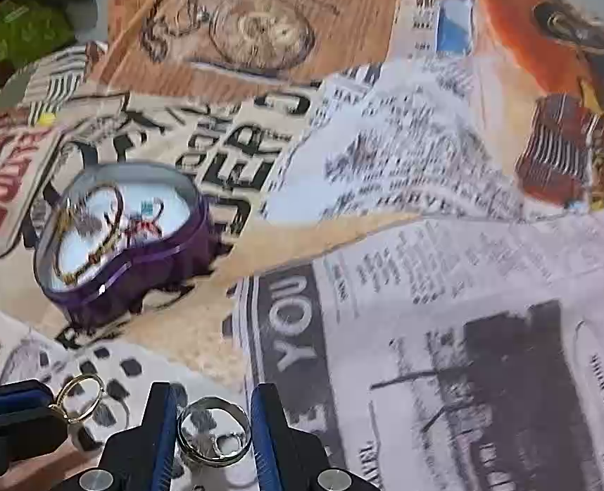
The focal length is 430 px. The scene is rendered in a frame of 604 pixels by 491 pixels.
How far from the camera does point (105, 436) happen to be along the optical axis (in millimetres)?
135

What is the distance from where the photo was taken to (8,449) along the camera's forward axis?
0.096 meters

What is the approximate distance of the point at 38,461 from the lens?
0.405ft

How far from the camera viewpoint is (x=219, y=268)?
227mm

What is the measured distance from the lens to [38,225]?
0.893ft

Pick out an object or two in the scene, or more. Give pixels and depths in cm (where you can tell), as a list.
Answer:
- silver ring [212, 432]
- bedspread [502, 318]: 17.1 cm

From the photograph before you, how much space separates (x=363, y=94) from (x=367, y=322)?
22.1 centimetres

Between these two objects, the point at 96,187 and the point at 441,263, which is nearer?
the point at 441,263

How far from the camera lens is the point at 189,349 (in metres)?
0.157

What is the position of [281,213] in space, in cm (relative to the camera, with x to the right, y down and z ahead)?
(-1.1, -1.8, 24.6)

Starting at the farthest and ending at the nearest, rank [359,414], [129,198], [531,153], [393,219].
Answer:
1. [531,153]
2. [129,198]
3. [393,219]
4. [359,414]

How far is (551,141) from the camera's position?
322mm

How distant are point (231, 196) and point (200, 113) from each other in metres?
0.167

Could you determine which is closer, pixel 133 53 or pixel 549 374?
pixel 549 374

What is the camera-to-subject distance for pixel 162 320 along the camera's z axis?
17.8 centimetres

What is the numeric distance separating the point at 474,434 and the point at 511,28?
0.549 m

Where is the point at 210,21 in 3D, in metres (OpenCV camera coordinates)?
(-0.101, -0.287, 0.492)

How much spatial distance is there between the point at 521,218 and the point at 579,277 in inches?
1.93
